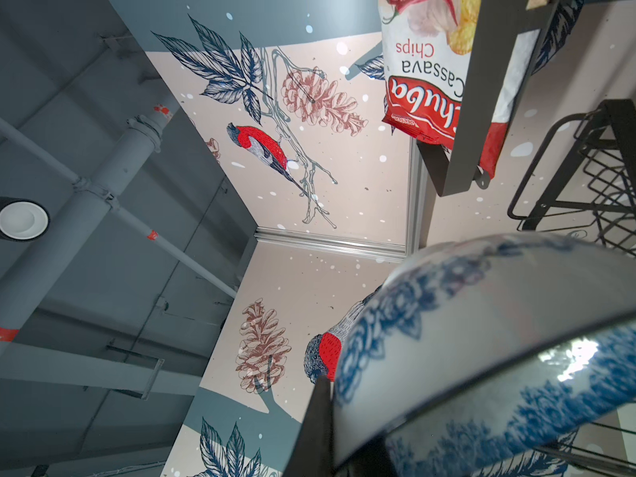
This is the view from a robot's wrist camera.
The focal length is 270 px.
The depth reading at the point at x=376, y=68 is 41.8 centimeters.
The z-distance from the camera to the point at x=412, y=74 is 29.9 centimeters.
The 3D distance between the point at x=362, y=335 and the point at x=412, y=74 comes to 31.9 centimeters.
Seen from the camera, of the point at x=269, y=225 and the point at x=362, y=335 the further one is the point at x=269, y=225.
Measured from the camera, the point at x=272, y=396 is 71.2 centimeters away.
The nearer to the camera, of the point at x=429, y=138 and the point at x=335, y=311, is the point at x=429, y=138.
